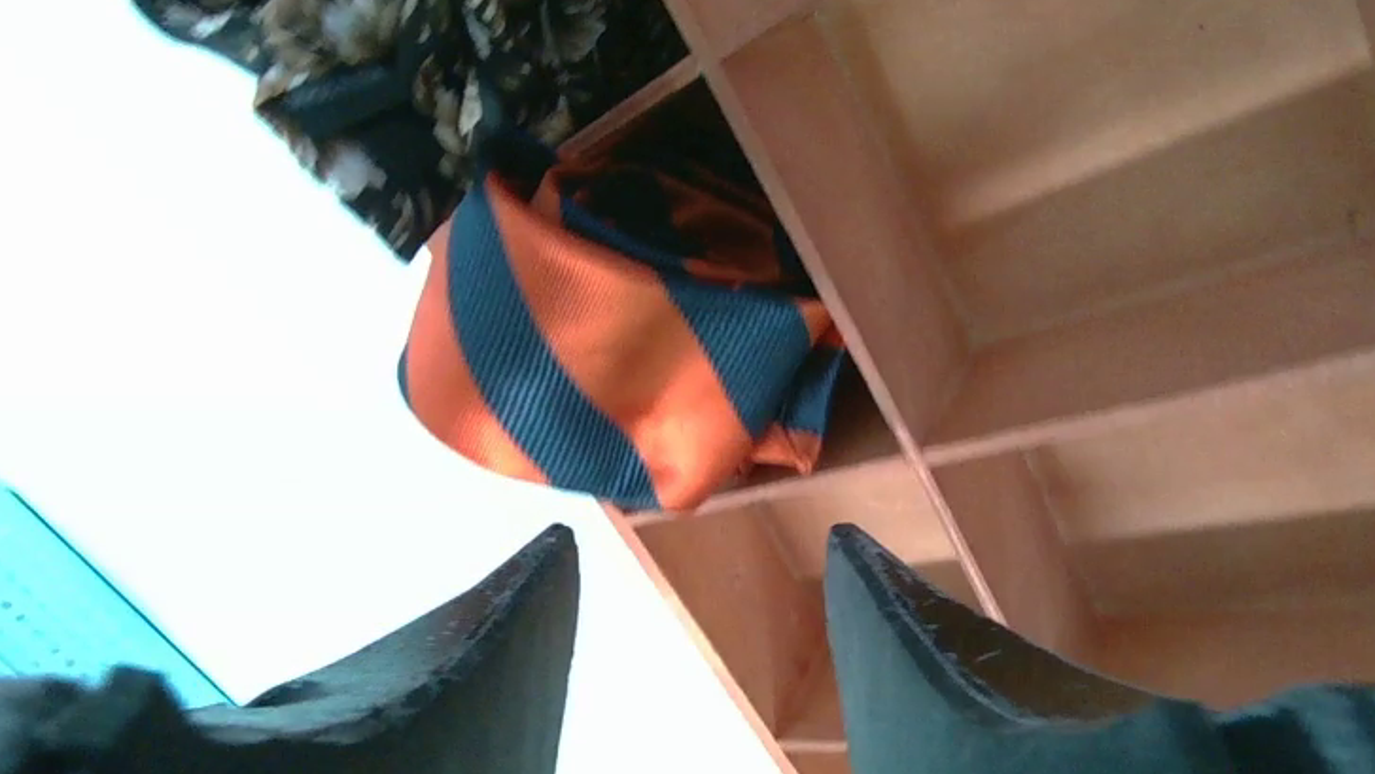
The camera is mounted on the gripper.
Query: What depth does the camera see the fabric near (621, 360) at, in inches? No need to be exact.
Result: 6 inches.
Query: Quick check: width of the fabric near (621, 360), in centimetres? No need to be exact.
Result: 8 centimetres.
